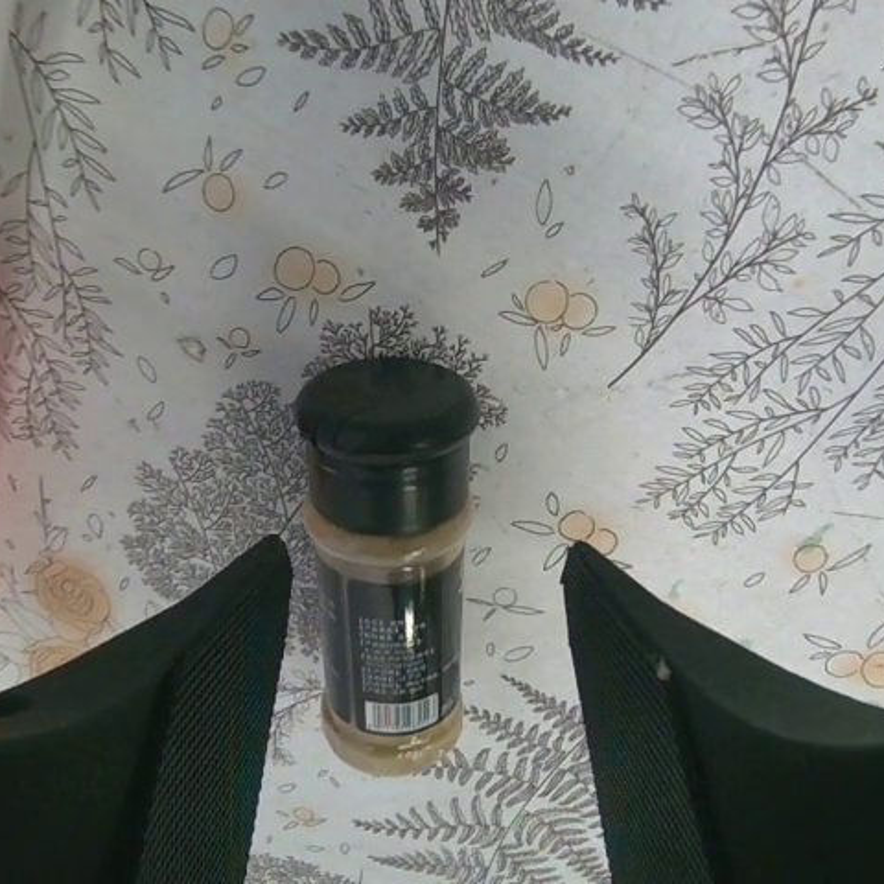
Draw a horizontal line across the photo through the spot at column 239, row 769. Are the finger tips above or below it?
In the photo, the finger tips are above the spot at column 239, row 769.

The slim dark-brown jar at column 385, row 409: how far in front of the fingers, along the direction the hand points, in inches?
Around 1.2 in forward.

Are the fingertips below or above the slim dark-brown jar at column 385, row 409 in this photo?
The fingertips appear below the slim dark-brown jar at column 385, row 409 in the photo.

